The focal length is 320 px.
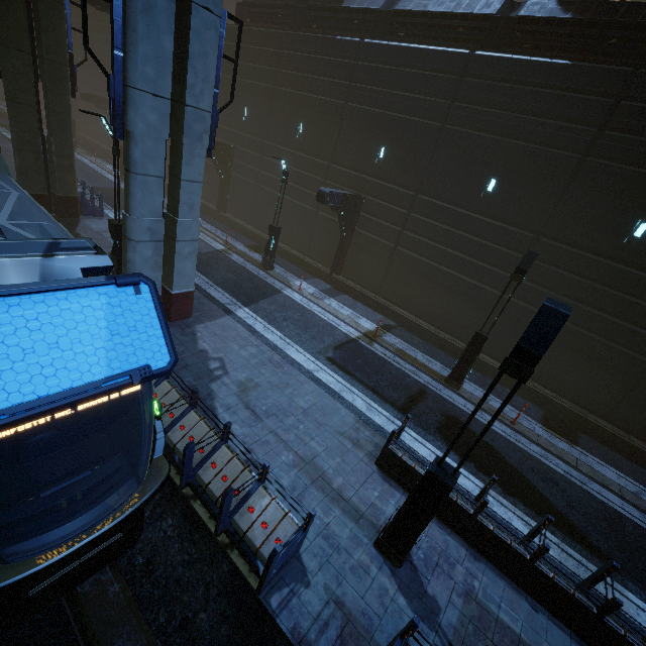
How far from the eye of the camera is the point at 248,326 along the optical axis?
12477 mm

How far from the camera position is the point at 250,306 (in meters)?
13.9

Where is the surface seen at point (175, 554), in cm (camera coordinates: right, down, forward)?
(-280, 439, 612)

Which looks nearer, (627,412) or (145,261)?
(145,261)

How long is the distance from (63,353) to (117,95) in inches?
277

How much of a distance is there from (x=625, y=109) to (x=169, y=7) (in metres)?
14.9

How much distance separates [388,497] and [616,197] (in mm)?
13932

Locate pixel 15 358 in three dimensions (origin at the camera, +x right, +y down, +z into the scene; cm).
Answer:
(-298, 35, 313)

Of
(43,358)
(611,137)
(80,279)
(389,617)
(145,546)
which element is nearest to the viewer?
(43,358)

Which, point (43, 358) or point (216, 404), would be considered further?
point (216, 404)

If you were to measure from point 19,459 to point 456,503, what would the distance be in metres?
8.21

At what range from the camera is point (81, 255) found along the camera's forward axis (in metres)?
3.92

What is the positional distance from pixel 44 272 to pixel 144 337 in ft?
4.07

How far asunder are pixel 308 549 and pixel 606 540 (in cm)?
805

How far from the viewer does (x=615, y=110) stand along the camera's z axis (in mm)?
11758

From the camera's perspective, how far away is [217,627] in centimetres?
545

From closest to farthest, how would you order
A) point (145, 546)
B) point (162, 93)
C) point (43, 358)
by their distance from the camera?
point (43, 358), point (145, 546), point (162, 93)

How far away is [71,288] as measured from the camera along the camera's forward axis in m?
3.53

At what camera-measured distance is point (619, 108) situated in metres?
11.6

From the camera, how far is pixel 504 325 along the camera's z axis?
15648mm

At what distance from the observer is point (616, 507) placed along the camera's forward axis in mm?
9562

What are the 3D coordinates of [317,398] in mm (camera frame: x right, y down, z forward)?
(-172, 2335, 10031)

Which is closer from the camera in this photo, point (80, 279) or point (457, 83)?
point (80, 279)
